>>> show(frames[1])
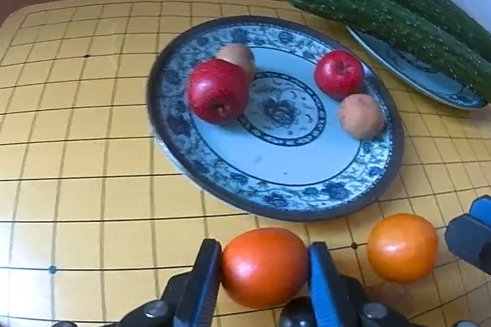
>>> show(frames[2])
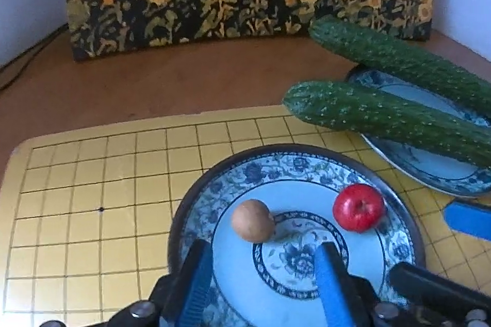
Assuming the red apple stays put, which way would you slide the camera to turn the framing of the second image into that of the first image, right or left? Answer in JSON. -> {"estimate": "right"}
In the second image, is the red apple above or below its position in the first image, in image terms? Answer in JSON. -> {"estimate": "below"}
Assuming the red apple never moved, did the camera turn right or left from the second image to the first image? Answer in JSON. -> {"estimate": "right"}
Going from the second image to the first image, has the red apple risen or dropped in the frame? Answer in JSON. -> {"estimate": "risen"}
